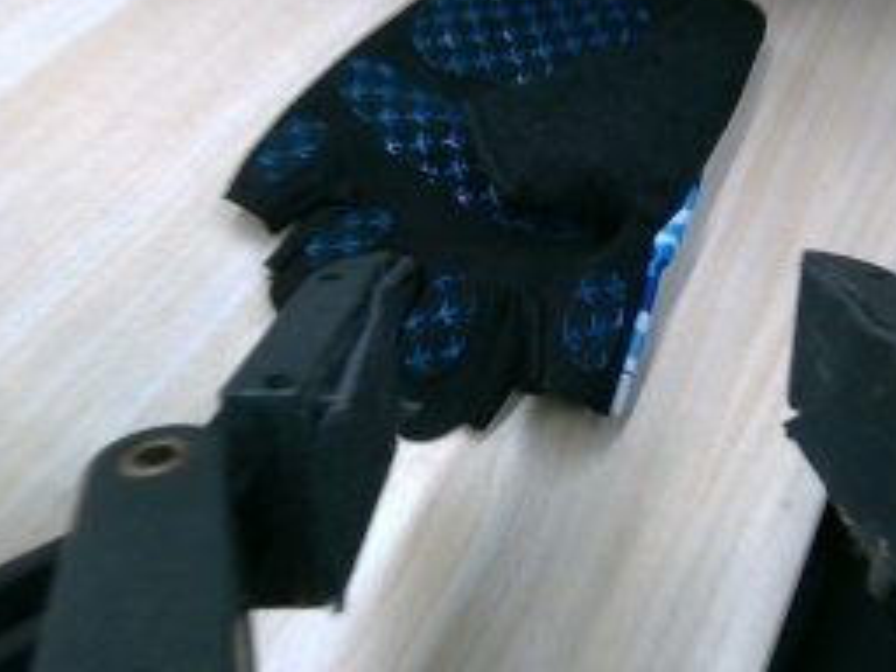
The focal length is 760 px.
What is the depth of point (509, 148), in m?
0.146
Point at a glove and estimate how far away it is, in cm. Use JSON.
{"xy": [491, 148], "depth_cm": 14.6}
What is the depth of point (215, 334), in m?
0.141
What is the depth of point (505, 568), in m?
0.123
